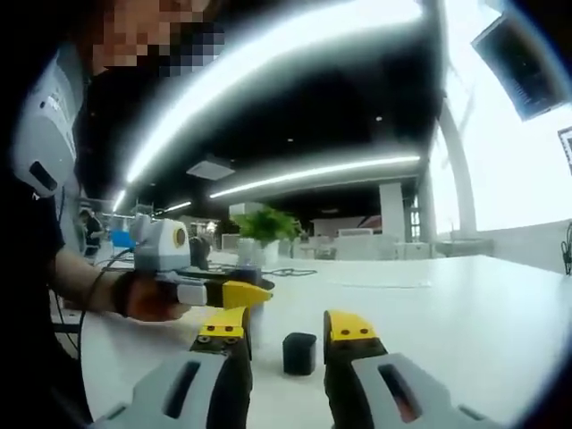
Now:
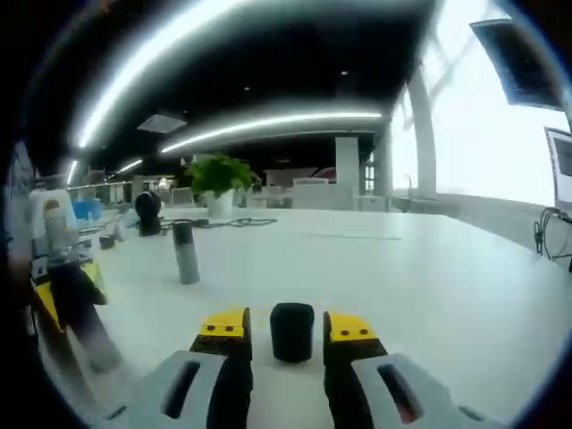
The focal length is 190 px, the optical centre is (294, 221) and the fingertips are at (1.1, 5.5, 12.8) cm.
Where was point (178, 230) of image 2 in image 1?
[224, 273]
